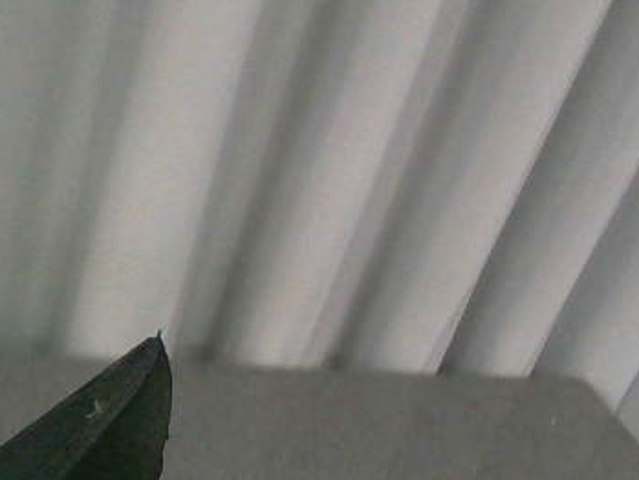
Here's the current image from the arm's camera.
Please tell me the depth of the spot at (x=385, y=116) as seen from the camera.
Answer:
Approximately 63.6 centimetres.
Please tell me the depth of the spot at (x=196, y=70) as seen from the camera.
Answer:
Approximately 57.5 centimetres.
Please tell me the depth of the spot at (x=108, y=28) as seen from the camera.
Answer:
Approximately 55.8 centimetres.
Please tell me the depth of the spot at (x=257, y=79) as seen from the camera.
Answer:
Approximately 61.3 centimetres.
